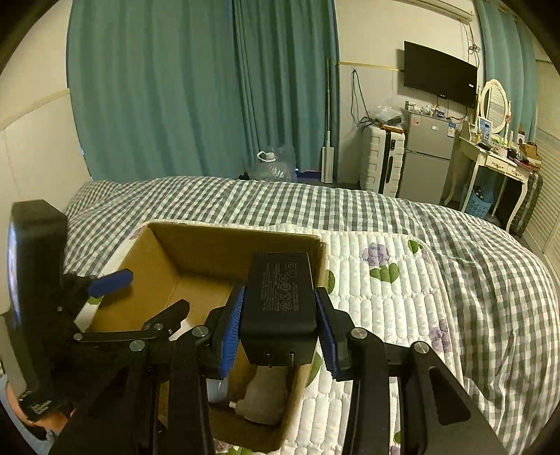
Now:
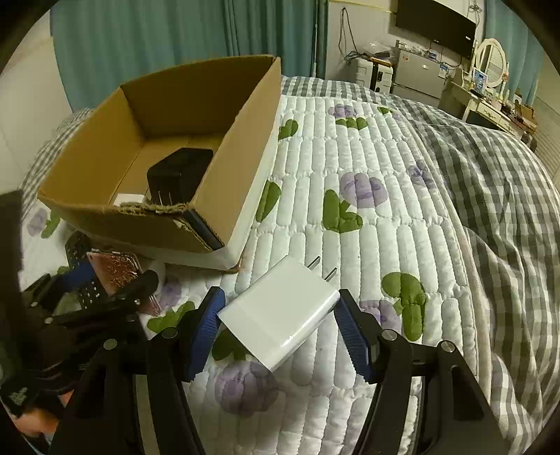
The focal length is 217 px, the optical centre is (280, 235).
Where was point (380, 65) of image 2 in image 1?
[392, 132]
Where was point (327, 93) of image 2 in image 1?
[359, 222]
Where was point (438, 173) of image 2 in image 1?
[454, 332]
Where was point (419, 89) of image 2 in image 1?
[431, 152]
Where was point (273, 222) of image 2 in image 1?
[315, 389]
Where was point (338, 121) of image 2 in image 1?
[371, 272]
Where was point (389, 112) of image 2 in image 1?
[417, 248]
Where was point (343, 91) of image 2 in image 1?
[373, 216]
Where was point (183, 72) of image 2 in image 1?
[221, 236]
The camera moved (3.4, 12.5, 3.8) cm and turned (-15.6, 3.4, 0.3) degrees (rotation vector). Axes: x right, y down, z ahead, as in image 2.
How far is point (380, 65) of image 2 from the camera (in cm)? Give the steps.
In image 1: (392, 132)
Lens distortion: too large to triangulate
Estimated depth ≈ 101.0 cm
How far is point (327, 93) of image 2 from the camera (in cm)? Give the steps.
In image 1: (359, 222)
Lens distortion: too large to triangulate
Estimated depth ≈ 31.0 cm
